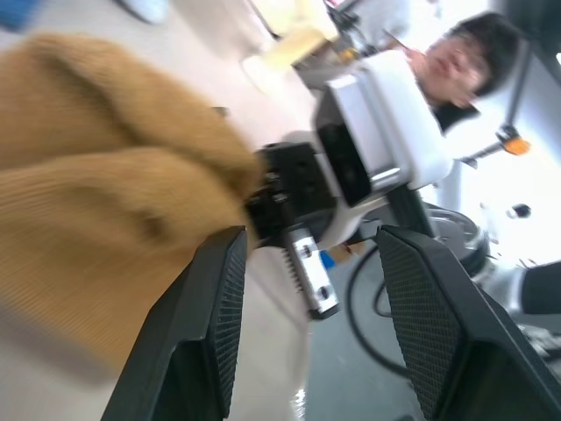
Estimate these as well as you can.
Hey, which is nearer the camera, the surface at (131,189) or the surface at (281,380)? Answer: the surface at (131,189)
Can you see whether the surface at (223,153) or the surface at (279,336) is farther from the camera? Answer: the surface at (279,336)
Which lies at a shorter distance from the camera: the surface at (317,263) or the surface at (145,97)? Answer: the surface at (145,97)
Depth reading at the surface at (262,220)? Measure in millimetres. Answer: 152 millimetres
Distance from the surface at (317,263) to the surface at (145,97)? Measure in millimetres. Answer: 96 millimetres
